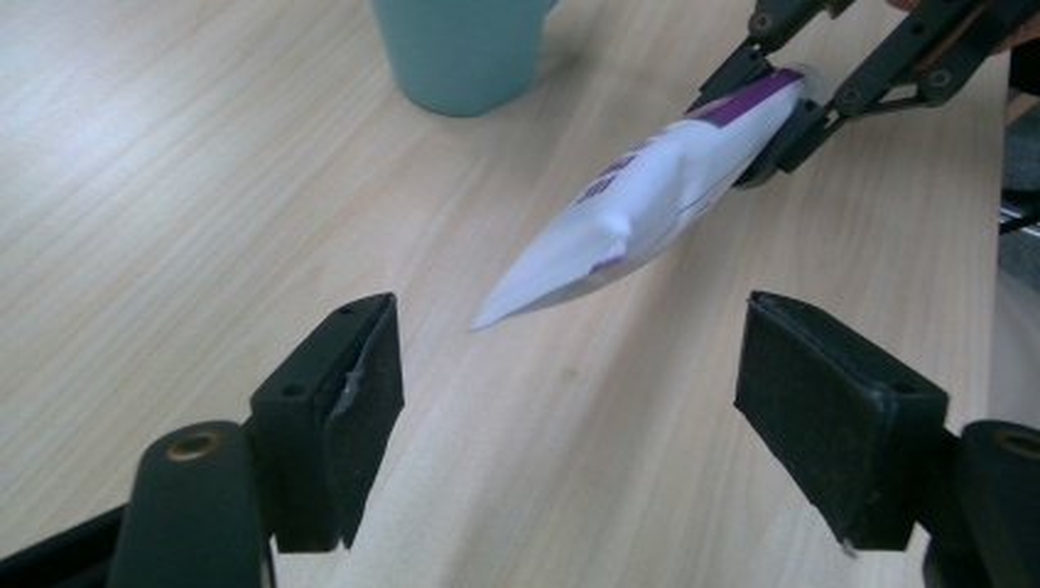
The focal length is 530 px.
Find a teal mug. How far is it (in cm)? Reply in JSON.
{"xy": [459, 42], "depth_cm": 21.7}
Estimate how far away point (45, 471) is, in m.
0.175
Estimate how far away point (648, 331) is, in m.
0.212
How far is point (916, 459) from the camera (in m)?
0.062
